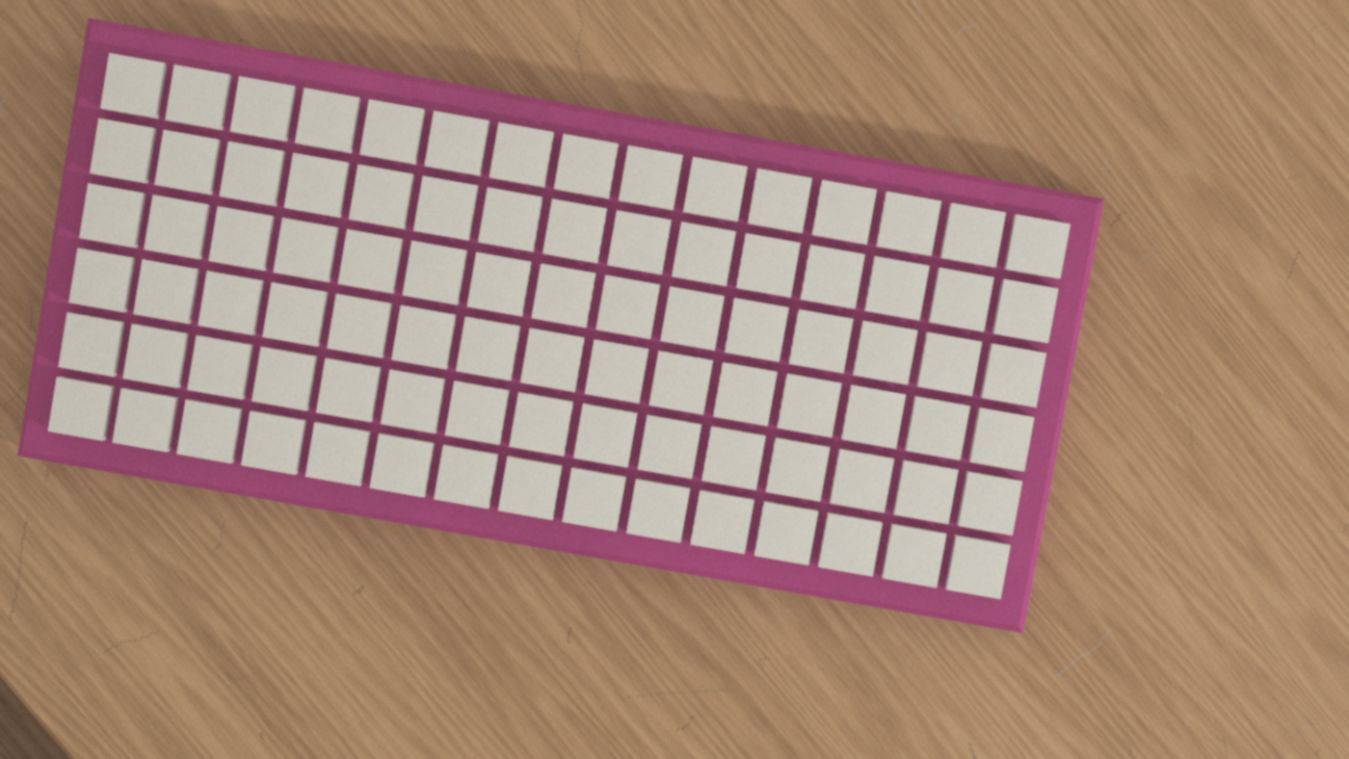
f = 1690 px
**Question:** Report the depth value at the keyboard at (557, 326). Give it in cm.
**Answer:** 49.3 centimetres

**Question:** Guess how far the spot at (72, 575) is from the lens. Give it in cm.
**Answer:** 51.1 centimetres

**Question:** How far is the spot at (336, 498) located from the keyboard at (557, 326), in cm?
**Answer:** 8.2 centimetres

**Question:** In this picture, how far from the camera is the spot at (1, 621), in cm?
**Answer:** 51.1 centimetres

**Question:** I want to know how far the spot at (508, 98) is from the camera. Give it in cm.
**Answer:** 49.1 centimetres

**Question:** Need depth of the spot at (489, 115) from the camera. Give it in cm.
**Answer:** 49.1 centimetres

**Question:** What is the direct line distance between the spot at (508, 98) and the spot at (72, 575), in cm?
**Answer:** 19.5 centimetres

